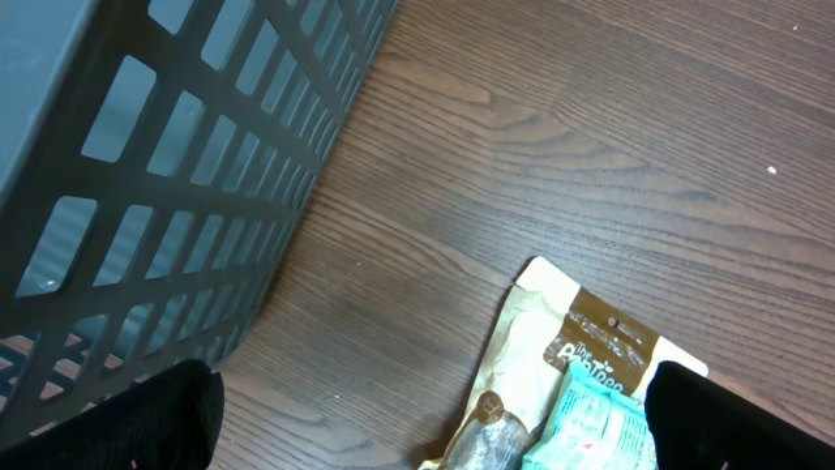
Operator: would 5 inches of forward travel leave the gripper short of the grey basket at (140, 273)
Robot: no
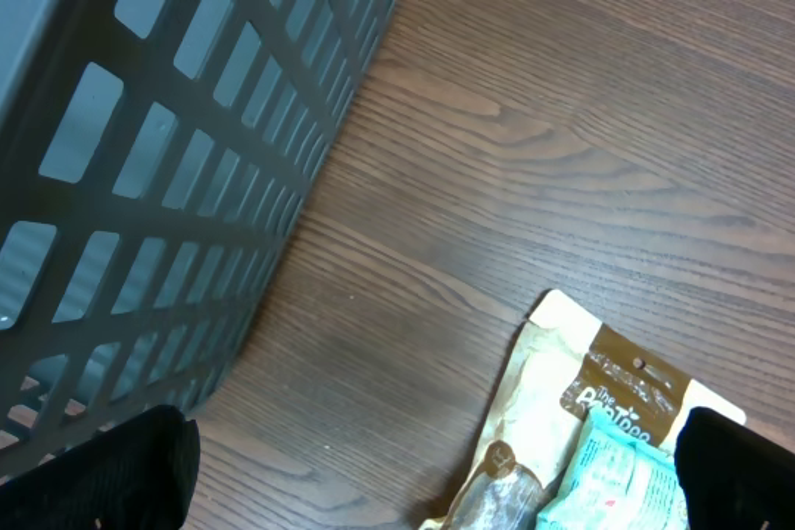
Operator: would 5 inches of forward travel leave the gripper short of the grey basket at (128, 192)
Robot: no
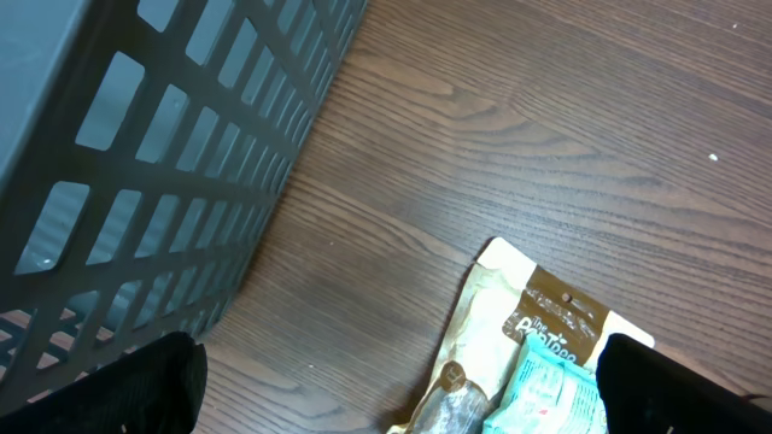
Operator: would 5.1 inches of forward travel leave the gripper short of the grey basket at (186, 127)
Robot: no
